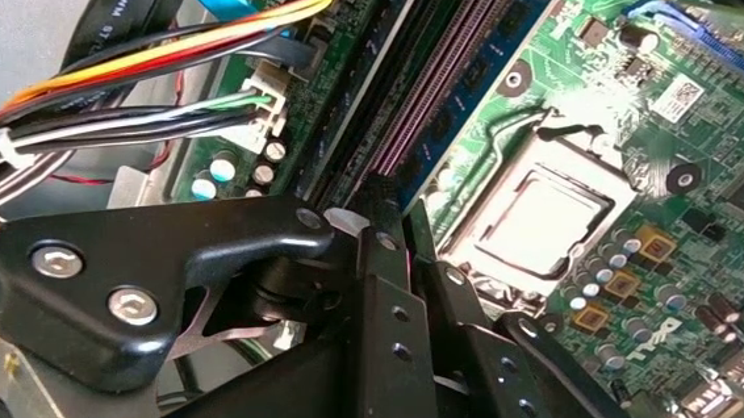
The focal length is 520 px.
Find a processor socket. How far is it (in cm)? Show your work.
Pixel: (539, 218)
Edge pixels: (490, 277), (593, 155)
Span in the image = √((593 - 490)² + (277 - 155)²) = 160 px
True span ≈ 5.5 cm
Distance from the camera = focal length · true span / span in the image = 520 · 5.5 / 160 = 17.9 cm
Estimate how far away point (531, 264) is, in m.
0.191
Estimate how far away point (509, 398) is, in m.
0.088
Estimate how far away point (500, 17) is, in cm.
14.5
